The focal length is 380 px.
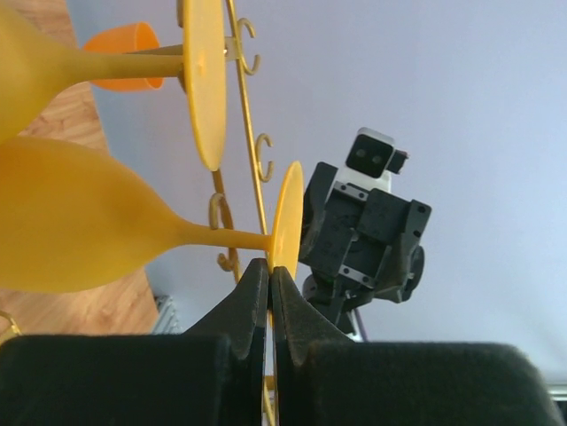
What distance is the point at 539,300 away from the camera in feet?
2.635

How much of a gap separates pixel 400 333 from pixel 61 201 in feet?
2.726

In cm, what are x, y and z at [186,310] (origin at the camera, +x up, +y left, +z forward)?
(-23.0, 23.0, 89.4)

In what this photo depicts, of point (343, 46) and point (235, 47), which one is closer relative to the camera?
point (235, 47)

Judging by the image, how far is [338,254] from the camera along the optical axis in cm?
37.5

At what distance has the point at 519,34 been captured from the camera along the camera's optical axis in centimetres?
62.1

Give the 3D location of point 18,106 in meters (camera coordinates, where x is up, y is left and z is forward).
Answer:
(0.042, 0.104, 0.145)

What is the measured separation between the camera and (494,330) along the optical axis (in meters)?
0.840

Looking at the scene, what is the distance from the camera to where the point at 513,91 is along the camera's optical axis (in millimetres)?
654

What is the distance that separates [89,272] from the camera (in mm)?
164

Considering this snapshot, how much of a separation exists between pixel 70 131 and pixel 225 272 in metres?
0.424

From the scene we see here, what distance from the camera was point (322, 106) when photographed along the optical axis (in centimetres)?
68.9

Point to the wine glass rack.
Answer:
[247,114]

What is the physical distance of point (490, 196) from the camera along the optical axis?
727mm

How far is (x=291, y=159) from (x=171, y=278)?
1.285 feet

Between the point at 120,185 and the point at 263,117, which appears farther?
the point at 263,117

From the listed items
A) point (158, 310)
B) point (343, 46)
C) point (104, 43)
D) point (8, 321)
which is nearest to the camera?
point (8, 321)

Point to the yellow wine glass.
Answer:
(20, 231)

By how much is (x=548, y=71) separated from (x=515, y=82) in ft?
0.169
